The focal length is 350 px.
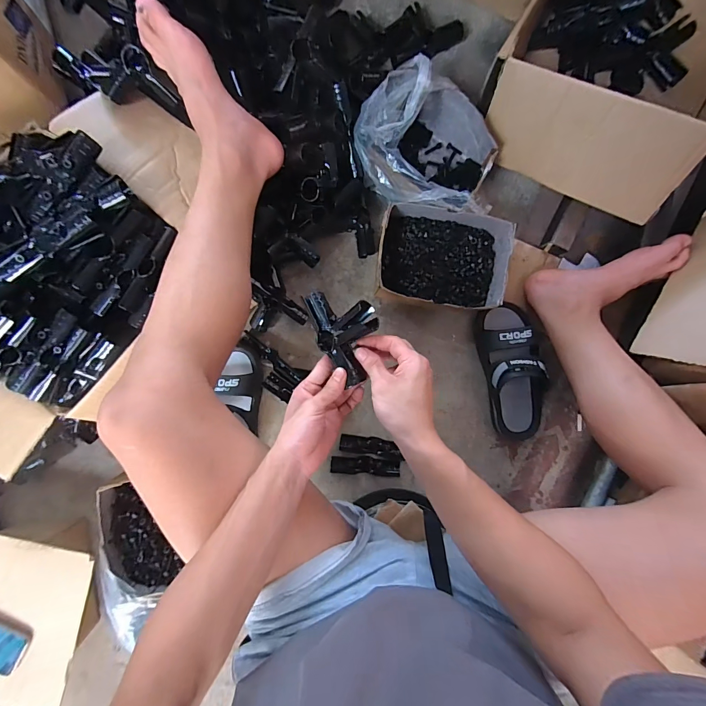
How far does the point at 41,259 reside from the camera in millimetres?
448

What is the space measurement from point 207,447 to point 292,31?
1.924 feet

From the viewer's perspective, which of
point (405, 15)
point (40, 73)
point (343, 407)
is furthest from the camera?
point (405, 15)

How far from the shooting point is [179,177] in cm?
51.5

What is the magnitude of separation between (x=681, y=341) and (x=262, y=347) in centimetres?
65.4

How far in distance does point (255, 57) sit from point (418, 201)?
314 mm

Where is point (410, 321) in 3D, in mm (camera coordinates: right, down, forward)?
(107, -58, 647)

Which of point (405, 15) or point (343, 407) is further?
point (405, 15)

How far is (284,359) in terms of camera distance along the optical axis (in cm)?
65.0

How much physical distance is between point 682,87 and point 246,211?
766 mm

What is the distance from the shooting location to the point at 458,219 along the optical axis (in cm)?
57.6

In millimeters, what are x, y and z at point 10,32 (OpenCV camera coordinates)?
(-487, -456, 496)

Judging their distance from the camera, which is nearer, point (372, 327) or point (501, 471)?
point (372, 327)

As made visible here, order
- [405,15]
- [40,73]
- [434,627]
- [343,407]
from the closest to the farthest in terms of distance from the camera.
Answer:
[434,627]
[343,407]
[40,73]
[405,15]

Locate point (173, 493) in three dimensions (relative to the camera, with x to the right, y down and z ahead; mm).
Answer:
(-197, 154, 385)

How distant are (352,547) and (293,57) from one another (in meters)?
0.68

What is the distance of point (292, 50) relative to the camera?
1.632ft

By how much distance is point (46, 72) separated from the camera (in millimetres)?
540

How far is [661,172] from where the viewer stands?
52.7 centimetres

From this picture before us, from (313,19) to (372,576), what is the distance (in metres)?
0.77

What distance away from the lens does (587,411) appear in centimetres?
53.6

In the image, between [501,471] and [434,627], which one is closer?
[434,627]

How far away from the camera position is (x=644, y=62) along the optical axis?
1.973ft
